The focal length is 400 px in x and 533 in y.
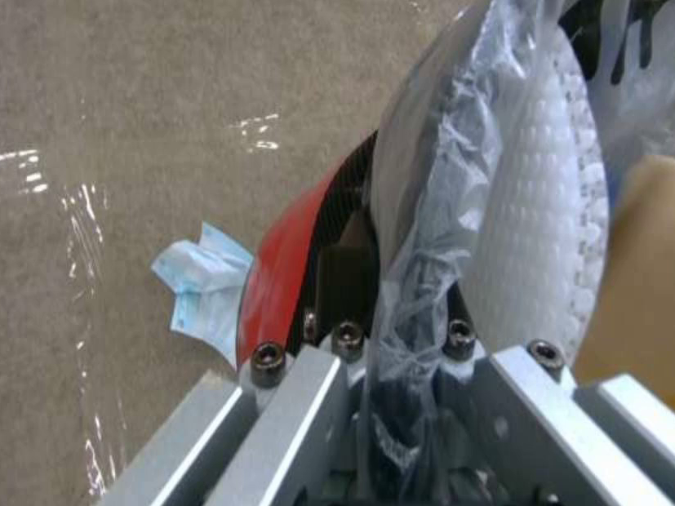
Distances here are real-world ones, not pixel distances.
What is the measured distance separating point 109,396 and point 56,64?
31.4cm

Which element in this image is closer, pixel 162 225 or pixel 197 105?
pixel 162 225

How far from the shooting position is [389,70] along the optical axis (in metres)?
0.639

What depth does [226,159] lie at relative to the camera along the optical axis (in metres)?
0.503

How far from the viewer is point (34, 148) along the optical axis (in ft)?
1.436

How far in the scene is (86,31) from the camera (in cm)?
50.3

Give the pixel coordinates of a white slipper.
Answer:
(544, 215)

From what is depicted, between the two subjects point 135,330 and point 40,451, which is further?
point 135,330

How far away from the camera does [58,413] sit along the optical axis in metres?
0.368

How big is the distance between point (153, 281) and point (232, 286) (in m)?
0.085

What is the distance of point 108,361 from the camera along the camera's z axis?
393 millimetres

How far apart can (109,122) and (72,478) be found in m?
0.294

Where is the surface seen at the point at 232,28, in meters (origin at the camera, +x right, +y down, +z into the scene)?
(-0.153, -0.245, 0.573)

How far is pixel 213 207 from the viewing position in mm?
477

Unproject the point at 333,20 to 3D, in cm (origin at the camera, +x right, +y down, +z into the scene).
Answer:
(-0.6, -28.2, 63.9)

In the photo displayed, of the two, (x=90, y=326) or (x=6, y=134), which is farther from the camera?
(x=6, y=134)

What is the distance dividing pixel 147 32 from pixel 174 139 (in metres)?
0.135

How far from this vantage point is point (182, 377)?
408mm

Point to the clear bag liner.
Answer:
(429,215)
